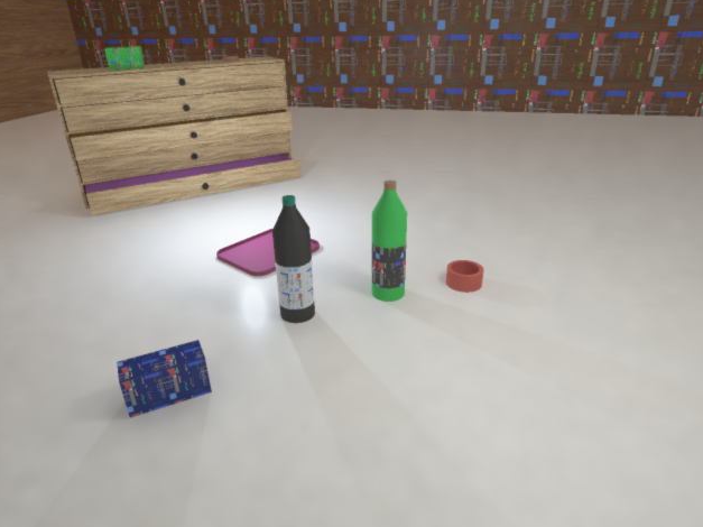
greater camera distance (the box located at (164,378), the bottle located at (389,246)): The bottle.
real distance the surface at (132,369) to the box located at (164,378): 6cm.
larger camera distance the surface at (151,398) or the surface at (313,307): The surface at (313,307).
the surface at (306,225)/the surface at (132,369) farther from lens: The surface at (306,225).
direct distance the surface at (177,347)–the bottle located at (389,246): 54cm.
